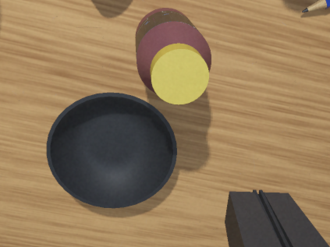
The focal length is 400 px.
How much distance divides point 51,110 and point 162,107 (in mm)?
87

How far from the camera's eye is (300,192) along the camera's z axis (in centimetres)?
36.5

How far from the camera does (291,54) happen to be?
31.3 centimetres

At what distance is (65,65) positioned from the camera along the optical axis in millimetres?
302

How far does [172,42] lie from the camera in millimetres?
218

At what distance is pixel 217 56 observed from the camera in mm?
309

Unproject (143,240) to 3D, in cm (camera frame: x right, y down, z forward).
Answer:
(-2.0, 10.8, 37.3)

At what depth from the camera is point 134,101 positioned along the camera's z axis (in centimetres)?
29.6

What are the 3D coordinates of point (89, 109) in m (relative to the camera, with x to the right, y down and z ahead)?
(-0.058, -0.011, 0.308)

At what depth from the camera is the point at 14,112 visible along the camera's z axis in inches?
12.34

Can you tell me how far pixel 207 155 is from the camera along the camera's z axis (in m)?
0.343

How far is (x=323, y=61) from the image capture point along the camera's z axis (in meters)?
0.317

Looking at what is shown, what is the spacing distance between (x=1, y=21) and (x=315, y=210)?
0.309m

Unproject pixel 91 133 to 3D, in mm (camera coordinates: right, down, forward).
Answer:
(-59, 8, 322)
